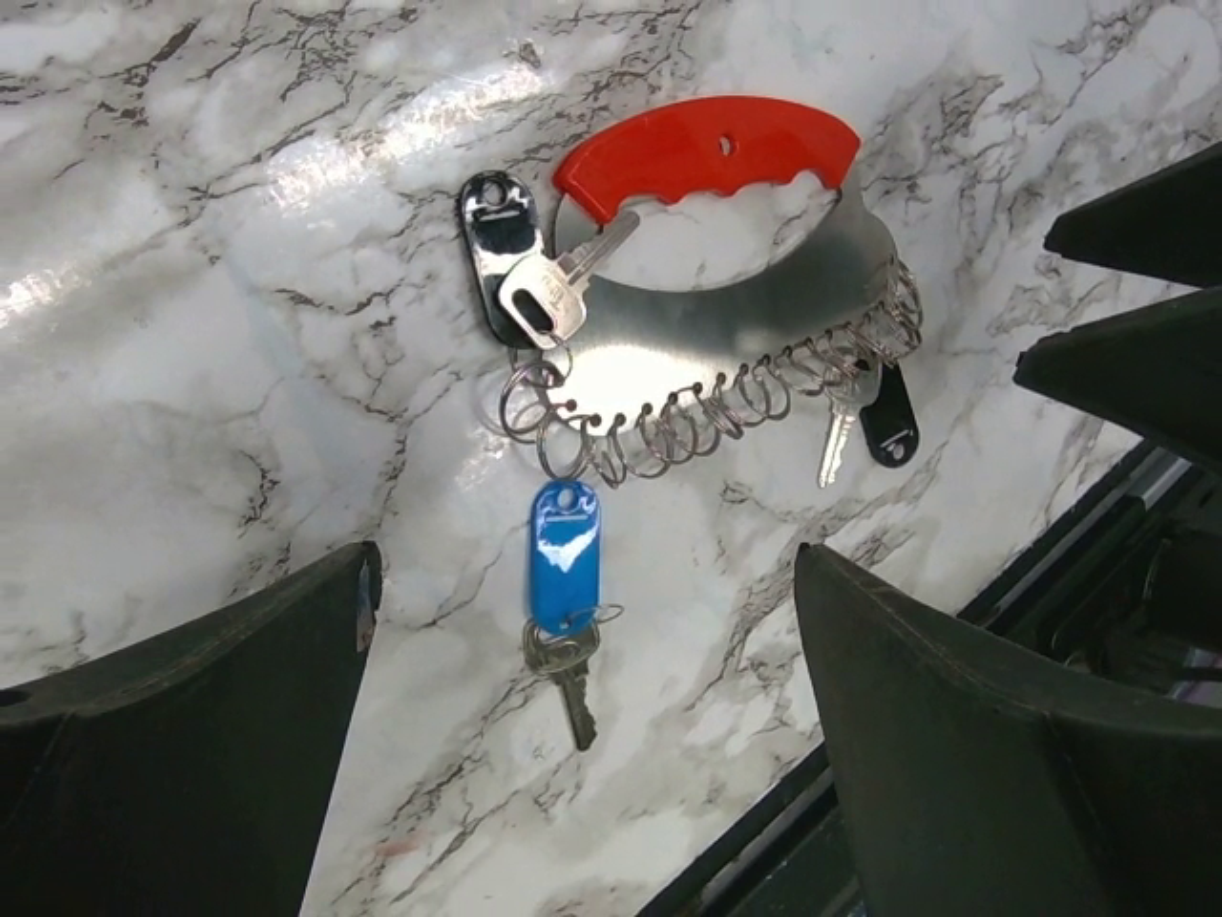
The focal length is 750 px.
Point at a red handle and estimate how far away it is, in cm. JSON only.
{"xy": [722, 144], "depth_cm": 23.5}
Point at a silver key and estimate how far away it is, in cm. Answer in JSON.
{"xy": [548, 281], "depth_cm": 21.0}
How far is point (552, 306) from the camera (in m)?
0.211
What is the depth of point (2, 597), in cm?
16.5
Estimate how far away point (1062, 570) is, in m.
0.386
